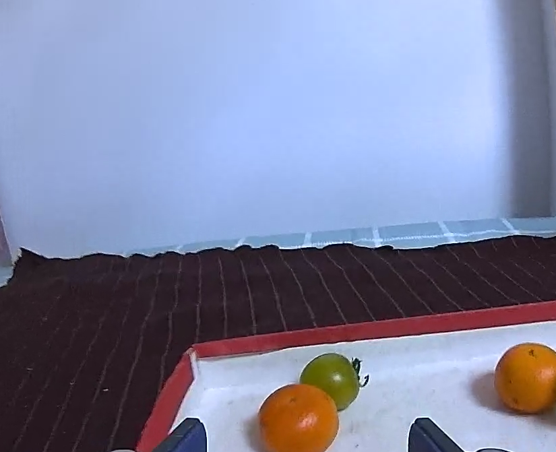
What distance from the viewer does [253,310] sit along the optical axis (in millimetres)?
449

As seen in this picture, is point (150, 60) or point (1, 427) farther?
point (150, 60)

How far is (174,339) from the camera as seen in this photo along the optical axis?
409 mm

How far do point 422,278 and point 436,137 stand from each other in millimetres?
461

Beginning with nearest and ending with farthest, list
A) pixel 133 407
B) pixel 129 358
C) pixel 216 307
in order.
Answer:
pixel 133 407
pixel 129 358
pixel 216 307

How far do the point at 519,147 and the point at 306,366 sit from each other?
2.336ft

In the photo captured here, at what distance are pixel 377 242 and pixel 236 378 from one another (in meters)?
0.347

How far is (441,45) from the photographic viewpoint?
0.814m

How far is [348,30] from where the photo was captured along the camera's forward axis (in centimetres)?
84.7

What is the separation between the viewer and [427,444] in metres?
0.112

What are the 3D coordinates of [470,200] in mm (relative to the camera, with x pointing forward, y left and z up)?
(871, -345, 54)

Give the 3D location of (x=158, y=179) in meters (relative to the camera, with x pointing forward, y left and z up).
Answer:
(1.000, 0.241, 0.098)

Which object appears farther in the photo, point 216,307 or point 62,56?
point 62,56

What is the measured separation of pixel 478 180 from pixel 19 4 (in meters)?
1.047

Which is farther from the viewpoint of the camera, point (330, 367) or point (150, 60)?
point (150, 60)

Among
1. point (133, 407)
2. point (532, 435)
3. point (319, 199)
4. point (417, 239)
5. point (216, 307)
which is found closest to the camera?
point (532, 435)

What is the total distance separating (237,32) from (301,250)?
0.501 m

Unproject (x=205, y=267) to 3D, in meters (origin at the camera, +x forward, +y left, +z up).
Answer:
(0.580, 0.084, -0.046)

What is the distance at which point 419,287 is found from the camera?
1.488 ft

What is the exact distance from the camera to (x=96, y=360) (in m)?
0.388

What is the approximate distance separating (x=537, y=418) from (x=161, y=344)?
0.962 feet

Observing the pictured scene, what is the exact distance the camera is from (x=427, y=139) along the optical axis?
2.832ft

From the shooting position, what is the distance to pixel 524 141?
817mm
